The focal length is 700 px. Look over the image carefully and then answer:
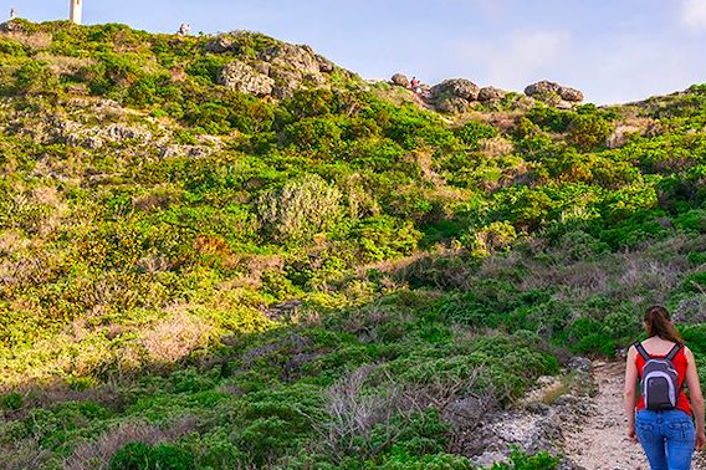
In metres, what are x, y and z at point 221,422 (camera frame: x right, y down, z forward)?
(-1.60, 2.29, 8.48)

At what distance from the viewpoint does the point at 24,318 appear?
51.8 ft

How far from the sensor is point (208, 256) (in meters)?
19.2

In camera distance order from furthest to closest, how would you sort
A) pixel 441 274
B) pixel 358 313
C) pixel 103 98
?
pixel 103 98, pixel 441 274, pixel 358 313

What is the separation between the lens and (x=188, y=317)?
1501 cm

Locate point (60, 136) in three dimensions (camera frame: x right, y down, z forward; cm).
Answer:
(-1167, -393, 2800)

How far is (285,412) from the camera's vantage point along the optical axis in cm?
817

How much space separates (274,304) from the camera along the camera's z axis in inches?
678

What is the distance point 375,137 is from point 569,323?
19961 millimetres

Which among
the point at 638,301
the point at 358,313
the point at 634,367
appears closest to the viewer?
the point at 634,367

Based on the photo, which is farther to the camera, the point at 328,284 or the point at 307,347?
the point at 328,284

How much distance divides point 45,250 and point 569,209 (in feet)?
50.9

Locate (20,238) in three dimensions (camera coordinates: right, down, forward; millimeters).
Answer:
(-9490, 93, 20001)

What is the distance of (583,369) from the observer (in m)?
10.1

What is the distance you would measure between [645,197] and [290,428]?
17546 millimetres

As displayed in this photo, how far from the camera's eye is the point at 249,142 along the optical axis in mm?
29721

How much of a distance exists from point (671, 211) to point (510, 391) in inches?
599

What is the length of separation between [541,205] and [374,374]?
46.2ft

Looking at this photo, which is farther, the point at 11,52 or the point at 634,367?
the point at 11,52

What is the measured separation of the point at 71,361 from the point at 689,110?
31.9m

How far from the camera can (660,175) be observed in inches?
960

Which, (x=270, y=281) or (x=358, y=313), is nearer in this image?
(x=358, y=313)

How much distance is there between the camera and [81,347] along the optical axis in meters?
13.7
